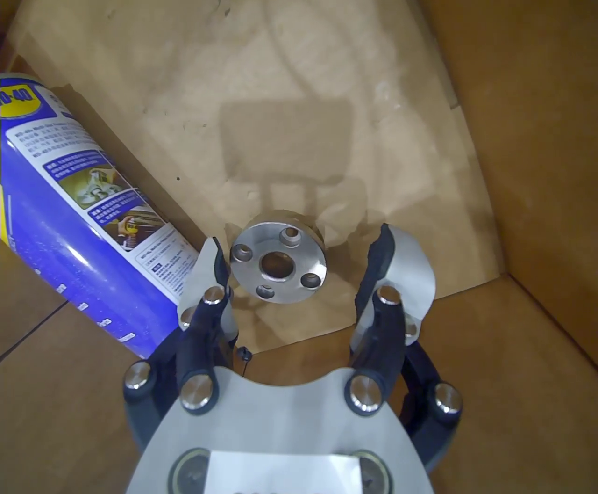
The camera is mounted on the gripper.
Q1. Width of the round metal flange please. Answer in inches.
A1. Around 1.9 inches.

Q2. how far away is the round metal flange at (278,265) from the spray can at (70,211)
Answer in inches.
A2. Around 3.8 inches.

